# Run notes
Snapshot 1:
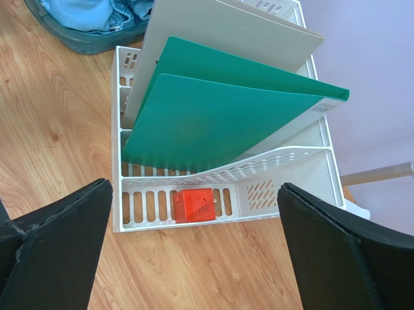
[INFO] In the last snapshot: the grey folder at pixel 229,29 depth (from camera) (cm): 35.7
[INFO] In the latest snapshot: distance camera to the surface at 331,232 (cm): 9.0
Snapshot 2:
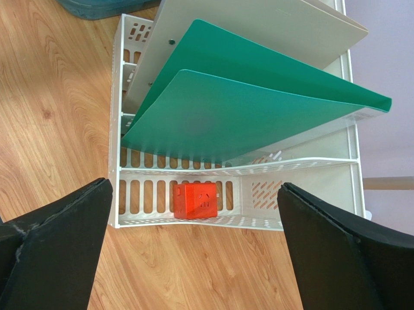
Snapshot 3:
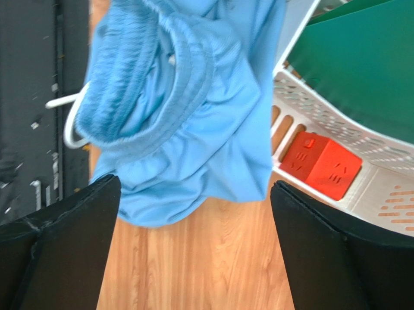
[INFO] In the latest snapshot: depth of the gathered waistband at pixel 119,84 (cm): 23.2
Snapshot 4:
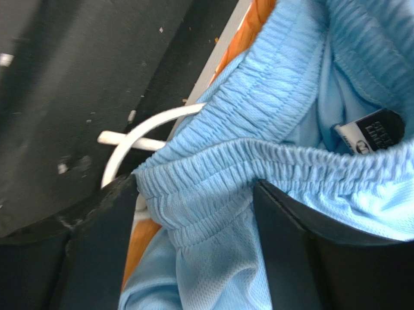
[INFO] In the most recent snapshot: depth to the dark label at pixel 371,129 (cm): 14.9
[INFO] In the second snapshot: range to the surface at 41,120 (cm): 43.1
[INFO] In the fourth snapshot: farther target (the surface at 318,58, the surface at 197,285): surface at 318,58
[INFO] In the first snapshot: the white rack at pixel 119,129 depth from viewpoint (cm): 45.2
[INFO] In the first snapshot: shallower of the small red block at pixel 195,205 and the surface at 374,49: small red block at pixel 195,205
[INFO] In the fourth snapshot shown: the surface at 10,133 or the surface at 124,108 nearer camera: surface at 10,133
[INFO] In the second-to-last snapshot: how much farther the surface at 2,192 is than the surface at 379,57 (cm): 5.2
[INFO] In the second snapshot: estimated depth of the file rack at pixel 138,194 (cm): 48.3
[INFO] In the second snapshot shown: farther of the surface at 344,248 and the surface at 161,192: surface at 161,192
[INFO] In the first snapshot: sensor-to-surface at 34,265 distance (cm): 7.7
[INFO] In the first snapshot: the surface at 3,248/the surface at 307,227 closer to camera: surface at 3,248
